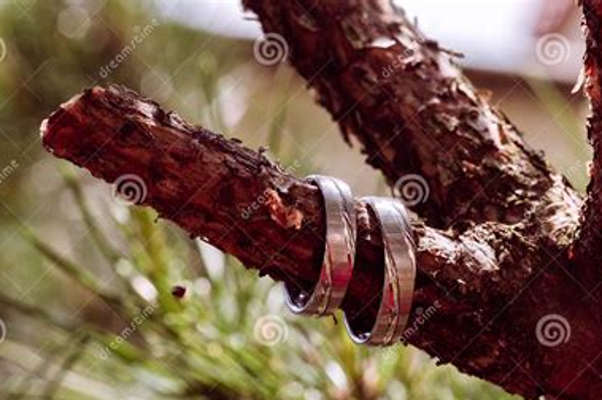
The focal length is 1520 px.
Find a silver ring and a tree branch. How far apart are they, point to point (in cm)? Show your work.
Silver ring: at (391, 275), depth: about 21.4 cm
Tree branch: at (294, 224), depth: about 21.1 cm
Difference across the image: about 1.5 cm
Depth difference = 21.4 - 21.1 = 0.3 cm
Total distance = sqrt(difference across the image^2 + depth difference^2) = sqrt(1.5^2 + 0.3^2) = 1.5 cm
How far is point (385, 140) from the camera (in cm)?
26.0
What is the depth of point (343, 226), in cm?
21.1
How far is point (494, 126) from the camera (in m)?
0.255
